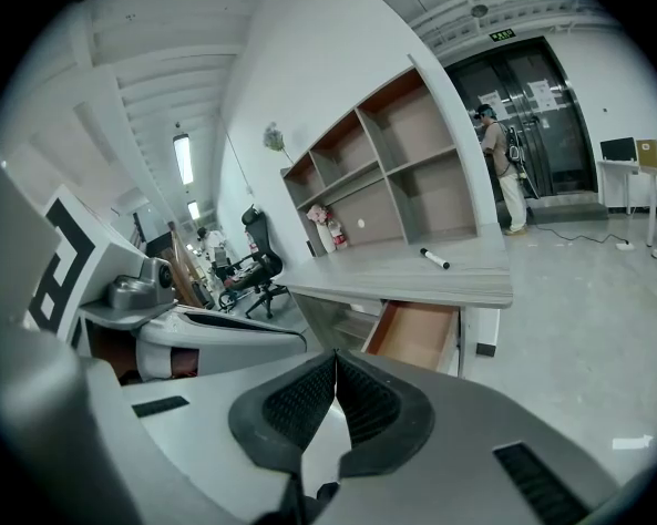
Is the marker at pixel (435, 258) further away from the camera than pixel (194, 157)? no
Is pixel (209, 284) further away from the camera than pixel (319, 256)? yes
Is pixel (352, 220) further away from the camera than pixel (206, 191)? no
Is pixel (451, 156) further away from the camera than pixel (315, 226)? no
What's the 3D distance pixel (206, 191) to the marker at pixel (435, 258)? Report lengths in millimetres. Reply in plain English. The Euclidean distance from pixel (206, 191) to the marker at pixel (435, 258) measures 4713 millimeters.
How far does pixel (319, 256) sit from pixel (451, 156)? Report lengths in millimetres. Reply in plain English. The vector from pixel (451, 156) to pixel (319, 256) has a length of 857 millimeters.
